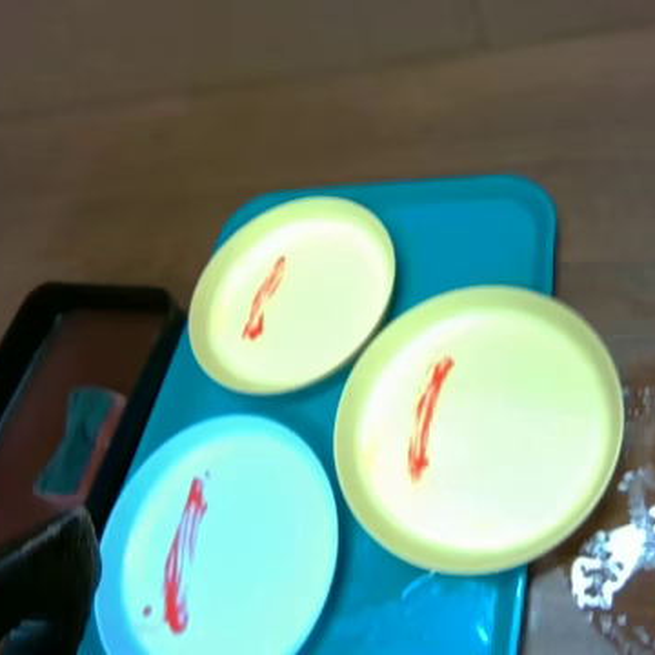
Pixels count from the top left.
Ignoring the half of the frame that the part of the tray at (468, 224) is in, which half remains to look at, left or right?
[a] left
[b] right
[a] left
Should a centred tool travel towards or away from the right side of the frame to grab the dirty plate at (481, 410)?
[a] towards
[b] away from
[a] towards
